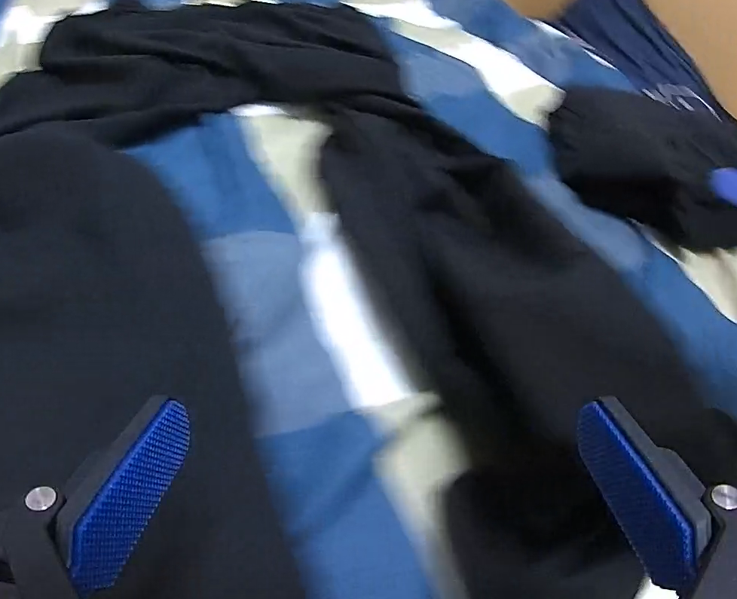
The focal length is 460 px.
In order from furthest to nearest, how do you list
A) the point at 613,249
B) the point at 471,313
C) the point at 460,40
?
the point at 460,40 → the point at 613,249 → the point at 471,313

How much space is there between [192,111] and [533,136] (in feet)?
1.143

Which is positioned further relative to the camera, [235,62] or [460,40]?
[460,40]

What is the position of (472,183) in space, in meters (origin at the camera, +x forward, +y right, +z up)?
(0.308, 0.072, 0.080)

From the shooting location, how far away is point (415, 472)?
0.616ft

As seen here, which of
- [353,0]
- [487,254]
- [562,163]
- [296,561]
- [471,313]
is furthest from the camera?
[353,0]

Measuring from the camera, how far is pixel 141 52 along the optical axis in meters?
0.351

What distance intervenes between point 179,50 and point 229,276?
0.269 metres

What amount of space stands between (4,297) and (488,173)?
310mm

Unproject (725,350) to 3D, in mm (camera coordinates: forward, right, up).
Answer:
(283, 277, -47)

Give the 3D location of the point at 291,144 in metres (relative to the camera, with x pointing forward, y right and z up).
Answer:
(0.350, -0.062, 0.122)

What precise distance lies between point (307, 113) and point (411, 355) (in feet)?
0.839

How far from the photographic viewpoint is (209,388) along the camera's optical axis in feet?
0.611

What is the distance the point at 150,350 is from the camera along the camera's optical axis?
0.192m

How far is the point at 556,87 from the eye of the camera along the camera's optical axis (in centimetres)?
57.7

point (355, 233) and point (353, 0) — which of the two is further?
point (353, 0)

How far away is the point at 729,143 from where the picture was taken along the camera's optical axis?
38.9cm

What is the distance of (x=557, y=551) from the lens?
16.0cm

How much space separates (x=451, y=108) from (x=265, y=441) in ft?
1.323

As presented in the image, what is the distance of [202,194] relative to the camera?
292mm

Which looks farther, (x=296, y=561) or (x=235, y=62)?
(x=235, y=62)

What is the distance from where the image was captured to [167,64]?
0.353 metres

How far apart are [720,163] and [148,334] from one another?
0.530 metres
